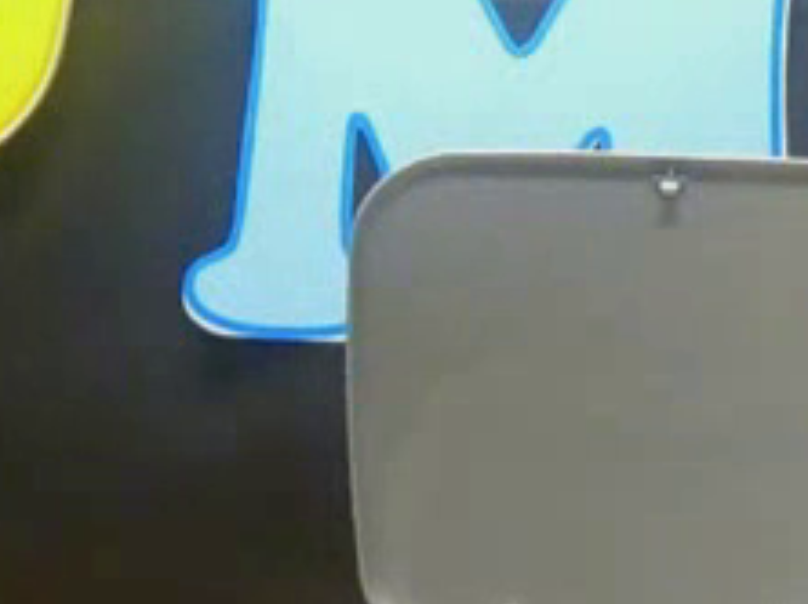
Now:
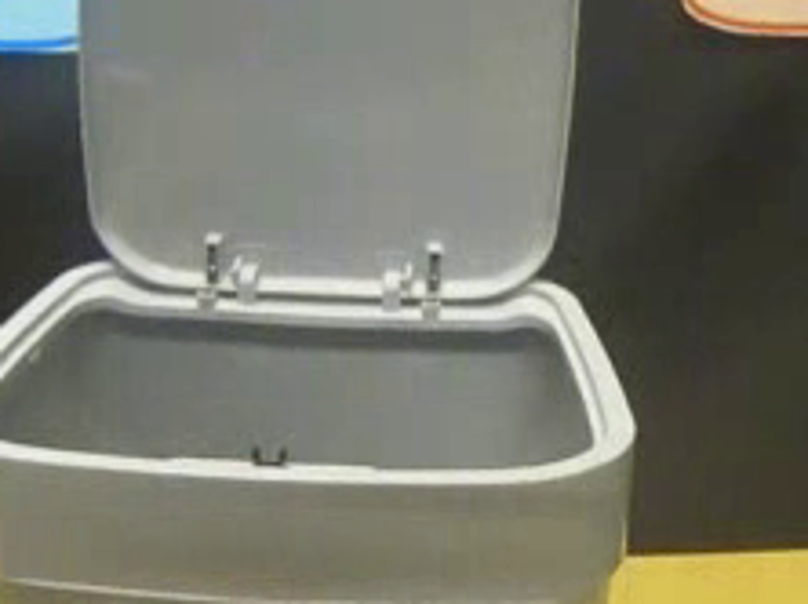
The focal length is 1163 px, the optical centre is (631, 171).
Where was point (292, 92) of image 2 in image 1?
[614, 447]
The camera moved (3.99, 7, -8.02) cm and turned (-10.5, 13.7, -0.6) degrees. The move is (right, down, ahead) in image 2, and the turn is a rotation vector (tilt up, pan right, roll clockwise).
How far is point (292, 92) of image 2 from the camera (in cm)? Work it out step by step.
Match in image 1: (614, 447)
Lens distortion: too large to triangulate
Depth ≈ 45.6 cm
